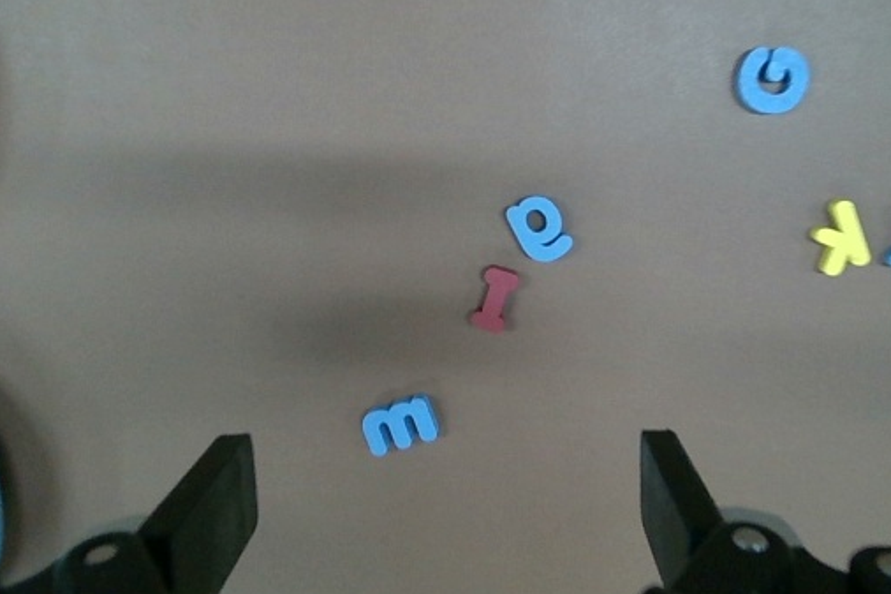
> Give me the width of the blue letters, please. Answer in inches. Roughly is fine. Format: JSON
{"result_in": 1}
> Camera distance of the blue letters, in inches? Roughly is fine. Format: JSON
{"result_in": 13}
